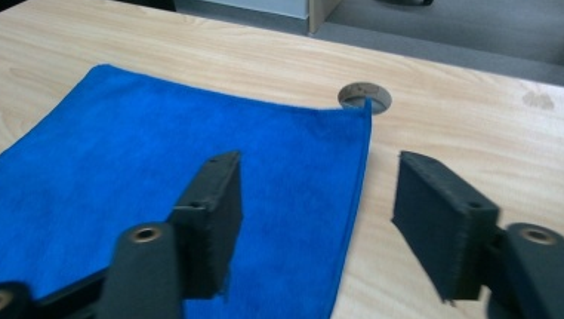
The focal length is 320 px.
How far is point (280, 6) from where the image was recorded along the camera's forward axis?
4.861 ft

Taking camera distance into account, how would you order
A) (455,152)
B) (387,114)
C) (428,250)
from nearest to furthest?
(428,250) → (455,152) → (387,114)

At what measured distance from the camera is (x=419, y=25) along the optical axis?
58.06 inches

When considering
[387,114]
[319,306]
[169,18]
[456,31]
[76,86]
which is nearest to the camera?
[319,306]

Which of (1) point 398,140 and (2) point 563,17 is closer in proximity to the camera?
(1) point 398,140

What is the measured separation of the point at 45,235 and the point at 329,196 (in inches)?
7.85

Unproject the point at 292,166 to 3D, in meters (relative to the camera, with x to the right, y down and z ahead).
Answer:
(0.008, 0.006, 0.248)

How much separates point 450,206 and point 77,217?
249mm

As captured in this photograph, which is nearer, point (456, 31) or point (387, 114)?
point (387, 114)

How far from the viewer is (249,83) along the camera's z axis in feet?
1.07

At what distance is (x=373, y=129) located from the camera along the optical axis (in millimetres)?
273

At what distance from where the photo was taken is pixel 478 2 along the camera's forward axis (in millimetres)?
1583

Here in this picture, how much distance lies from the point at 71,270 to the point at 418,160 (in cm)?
22.0

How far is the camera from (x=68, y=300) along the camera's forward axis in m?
0.06

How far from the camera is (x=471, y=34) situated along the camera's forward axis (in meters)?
1.40

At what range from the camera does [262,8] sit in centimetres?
152.9

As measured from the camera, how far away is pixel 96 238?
0.728 feet

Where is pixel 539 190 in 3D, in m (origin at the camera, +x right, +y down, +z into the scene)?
(0.184, 0.022, 0.223)

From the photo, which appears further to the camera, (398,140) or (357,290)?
(398,140)

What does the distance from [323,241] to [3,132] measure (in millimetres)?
310

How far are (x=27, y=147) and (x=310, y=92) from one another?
256mm

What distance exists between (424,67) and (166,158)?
265mm

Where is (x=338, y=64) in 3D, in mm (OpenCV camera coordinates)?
(60, -101, 339)
